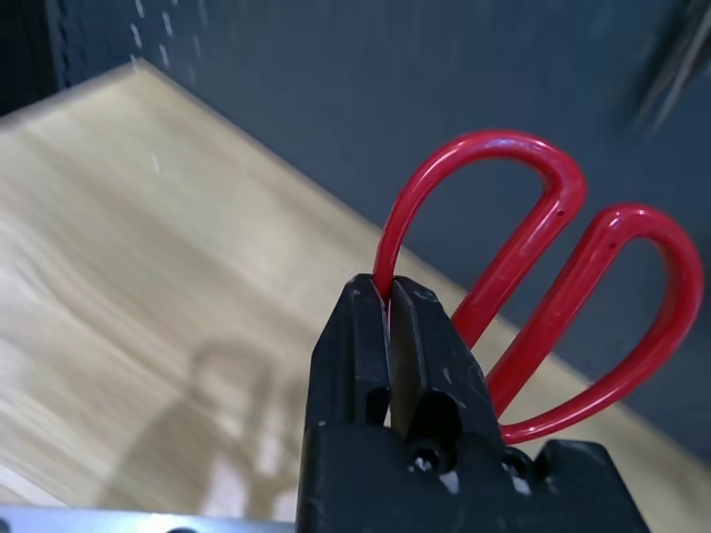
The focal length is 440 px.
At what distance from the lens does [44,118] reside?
11.16 inches

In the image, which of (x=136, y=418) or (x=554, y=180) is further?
(x=136, y=418)

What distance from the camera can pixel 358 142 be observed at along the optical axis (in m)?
0.284

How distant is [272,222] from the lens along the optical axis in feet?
0.974

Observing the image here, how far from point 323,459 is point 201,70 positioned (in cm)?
29.8

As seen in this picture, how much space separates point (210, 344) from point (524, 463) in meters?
0.198

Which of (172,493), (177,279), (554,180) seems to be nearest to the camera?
(554,180)

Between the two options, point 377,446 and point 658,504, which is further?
point 658,504

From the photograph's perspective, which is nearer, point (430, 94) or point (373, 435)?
point (373, 435)

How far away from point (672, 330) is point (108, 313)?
23.6cm

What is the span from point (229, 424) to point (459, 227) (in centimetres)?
18.8

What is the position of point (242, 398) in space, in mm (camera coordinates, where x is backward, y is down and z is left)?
(-223, 66, 57)

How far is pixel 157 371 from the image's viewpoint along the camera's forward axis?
216mm

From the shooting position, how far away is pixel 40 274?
0.735ft

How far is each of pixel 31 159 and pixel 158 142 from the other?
0.074 meters

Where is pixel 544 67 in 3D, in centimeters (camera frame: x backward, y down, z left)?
(-21.4, -9.9, -9.3)

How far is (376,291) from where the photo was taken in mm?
112

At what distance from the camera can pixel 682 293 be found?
107 mm

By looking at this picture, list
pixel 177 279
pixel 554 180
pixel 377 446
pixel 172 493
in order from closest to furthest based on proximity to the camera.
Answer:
pixel 377 446, pixel 554 180, pixel 172 493, pixel 177 279

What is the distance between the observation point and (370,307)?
0.104 metres

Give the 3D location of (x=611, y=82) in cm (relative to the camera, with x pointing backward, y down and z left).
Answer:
(-20.7, -8.9, -12.2)

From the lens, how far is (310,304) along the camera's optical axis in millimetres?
270

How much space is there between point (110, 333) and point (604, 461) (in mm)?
221
